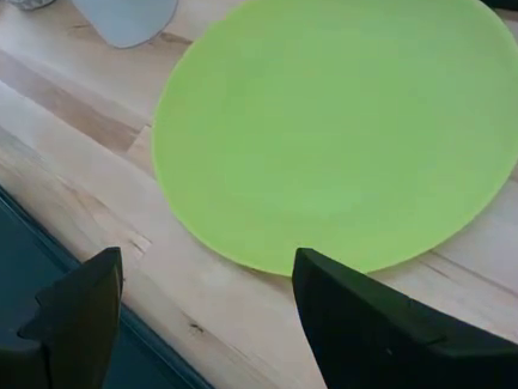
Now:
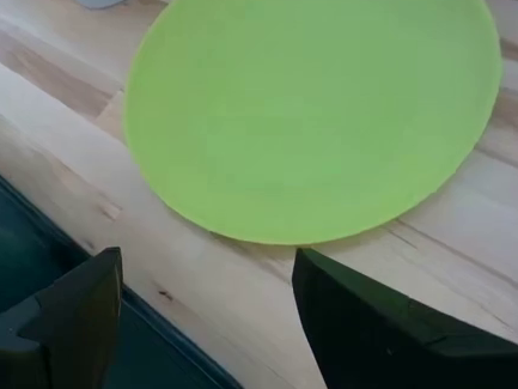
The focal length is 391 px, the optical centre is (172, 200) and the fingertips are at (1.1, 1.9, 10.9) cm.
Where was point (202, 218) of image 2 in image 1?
[229, 249]
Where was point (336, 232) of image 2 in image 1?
[369, 266]
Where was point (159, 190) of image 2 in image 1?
[188, 223]
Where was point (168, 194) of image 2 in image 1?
[196, 227]
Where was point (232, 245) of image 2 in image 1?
[263, 278]
